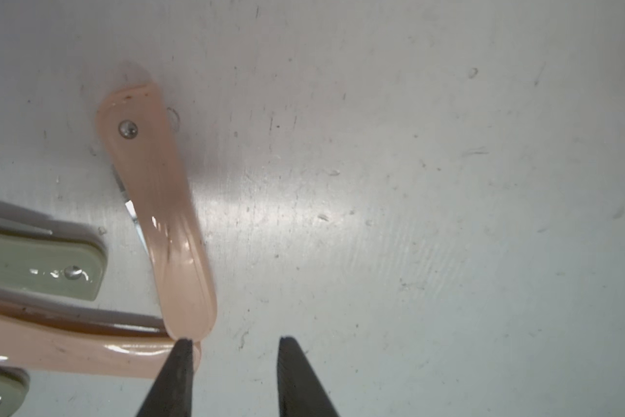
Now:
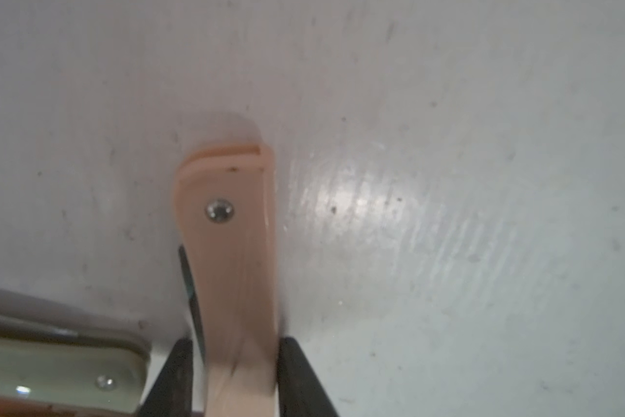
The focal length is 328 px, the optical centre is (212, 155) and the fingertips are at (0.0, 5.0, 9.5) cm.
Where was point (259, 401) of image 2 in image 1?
[192, 273]
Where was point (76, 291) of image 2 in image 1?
[51, 201]
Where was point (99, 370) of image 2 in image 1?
[69, 260]
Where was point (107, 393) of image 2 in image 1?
[75, 286]
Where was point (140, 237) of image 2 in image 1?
[100, 154]
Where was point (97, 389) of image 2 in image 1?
[67, 283]
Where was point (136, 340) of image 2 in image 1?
[96, 242]
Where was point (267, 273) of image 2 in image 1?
[172, 172]
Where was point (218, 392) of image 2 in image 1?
[163, 272]
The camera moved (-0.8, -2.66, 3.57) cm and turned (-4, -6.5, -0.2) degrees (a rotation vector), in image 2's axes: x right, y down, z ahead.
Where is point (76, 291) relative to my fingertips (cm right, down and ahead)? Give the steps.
Same point in image 1: (51, 201)
Lens distortion: small
Corrected for the turn = (51, 201) rotated by (4, 6.5, 0.2) degrees = (96, 176)
Parallax in y = 176 − 291 = -115 px
Pixels from centre = 176 − 155 = 21 px
Depth = (focal length × move down − pixels from centre × move ahead) ÷ parallax = (328 × (-2.66) − 21 × 3.57) ÷ (-115) = (-872.48 − 74.97) ÷ (-115) = -947.45 ÷ (-115) = 8.2 cm
Right of the camera ≈ -3.4 cm
Down from the camera ≈ 3.2 cm
Offset = (right, down, depth) − fingertips = (-3.4, 3.2, 8.2) − (0.0, 5.0, 9.5) = (-3.4, -1.8, -1.3) cm
Between the fingers? no
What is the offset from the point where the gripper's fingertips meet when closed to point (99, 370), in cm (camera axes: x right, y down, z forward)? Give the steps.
Same point in image 1: (69, 260)
Lens distortion: small
Corrected for the turn = (69, 260) rotated by (4, 6.5, 0.2) degrees = (113, 231)
Parallax in y = 231 − 370 = -139 px
Pixels from centre = 231 − 155 = 76 px
Depth = (focal length × move down − pixels from centre × move ahead) ÷ parallax = (328 × (-2.66) − 76 × 3.57) ÷ (-139) = (-872.48 − 271.32) ÷ (-139) = -1143.8 ÷ (-139) = 8.2 cm
Right of the camera ≈ -2.9 cm
Down from the camera ≈ 5.0 cm
Offset = (right, down, depth) − fingertips = (-2.9, 5.0, 8.2) − (0.0, 5.0, 9.5) = (-2.9, 0.0, -1.3) cm
Between the fingers? maybe
